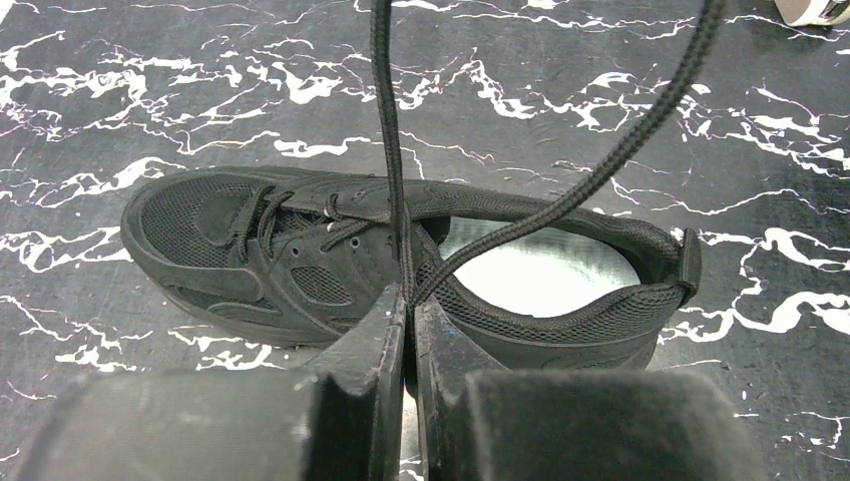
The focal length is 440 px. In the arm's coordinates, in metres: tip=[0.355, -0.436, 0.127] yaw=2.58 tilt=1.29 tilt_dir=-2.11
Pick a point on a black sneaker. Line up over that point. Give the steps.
Black sneaker: pixel (261, 241)
Going straight down, the gripper lands at: (425, 351)
Gap right in the image ≈ -0.071 m
Gap up in the image ≈ 0.037 m
Image right, in the arm's axes = (cos(yaw), sin(yaw)) = (cos(2.58), sin(2.58)) = (-0.846, 0.533)
Image up, in the arm's axes = (-sin(yaw), cos(yaw)) = (-0.533, -0.846)
Move = gap right · image right + gap up · image up = -0.071 · (-0.846, 0.533) + 0.037 · (-0.533, -0.846) = (0.040, -0.069) m
Goal = tip + move = (0.355, -0.436) + (0.040, -0.069) = (0.395, -0.505) m
Distance to move = √(0.040² + (-0.069)²) = 0.080 m
Lined up already (within 0.02 m)? 0.080 ≥ 0.02, so no
